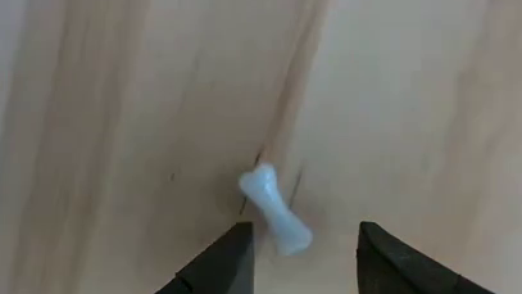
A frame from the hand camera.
Prompt: Work out where to send the fingers, relative to themselves, to reach the small white bone-shaped trinket. Use cm.
Response: 1.0 to the left, 0.8 up and 0.6 forward

